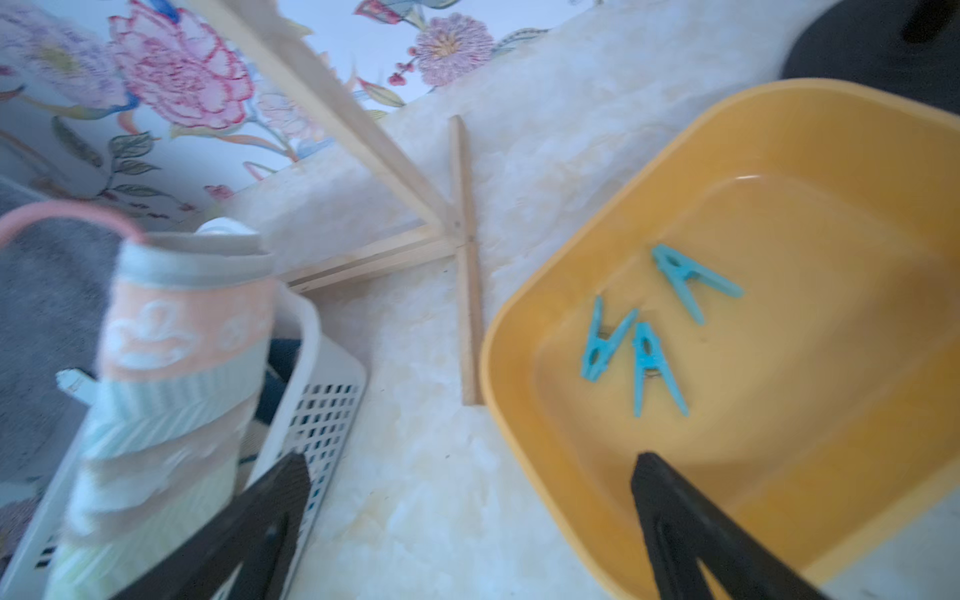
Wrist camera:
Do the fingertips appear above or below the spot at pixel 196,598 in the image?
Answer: above
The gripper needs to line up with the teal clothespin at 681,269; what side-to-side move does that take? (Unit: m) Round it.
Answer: 0.14 metres to the right
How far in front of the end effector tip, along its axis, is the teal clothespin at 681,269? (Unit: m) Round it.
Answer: 0.14 metres
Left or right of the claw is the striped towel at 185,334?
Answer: left
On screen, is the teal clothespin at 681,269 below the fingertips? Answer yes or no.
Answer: no
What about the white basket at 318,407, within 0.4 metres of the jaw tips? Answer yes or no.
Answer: yes
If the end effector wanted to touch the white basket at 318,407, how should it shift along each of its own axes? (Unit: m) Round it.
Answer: 0.11 metres to the left, then 0.09 metres down, then 0.12 metres forward
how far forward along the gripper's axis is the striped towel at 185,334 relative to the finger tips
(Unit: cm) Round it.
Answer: 8 centimetres
